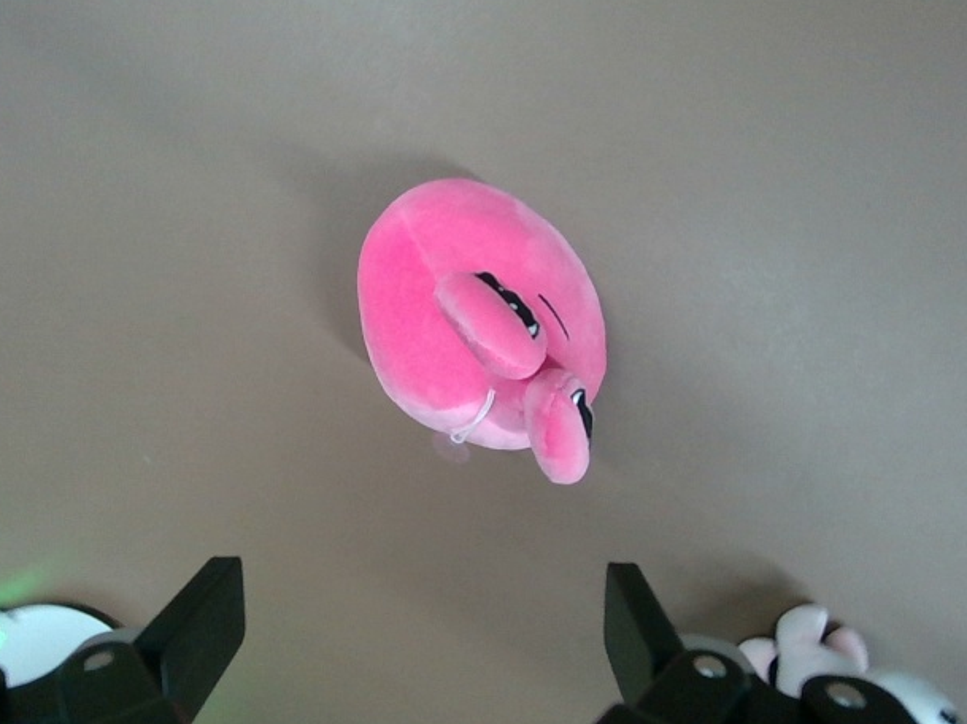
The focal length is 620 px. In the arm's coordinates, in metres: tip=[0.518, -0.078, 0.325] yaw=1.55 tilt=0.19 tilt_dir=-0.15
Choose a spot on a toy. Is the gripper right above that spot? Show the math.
Toy: pixel (478, 337)
Where the gripper would land: (452, 388)
Gap right in the image ≈ 0.015 m
Gap up in the image ≈ 0.040 m
Image right, in the arm's axes = (cos(yaw), sin(yaw)) = (cos(1.55), sin(1.55)) = (0.021, 1.000)
Image up, in the arm's axes = (-sin(yaw), cos(yaw)) = (-1.000, 0.021)
Move = gap right * image right + gap up * image up = 0.015 * (0.021, 1.000) + 0.040 * (-1.000, 0.021) = (-0.040, 0.016) m
Goal = tip + move = (0.518, -0.078) + (-0.040, 0.016) = (0.478, -0.062) m
Distance to move = sqrt((-0.040)^2 + 0.016^2) = 0.043 m
Lined up (within 0.02 m)? 0.043 >= 0.02, so no
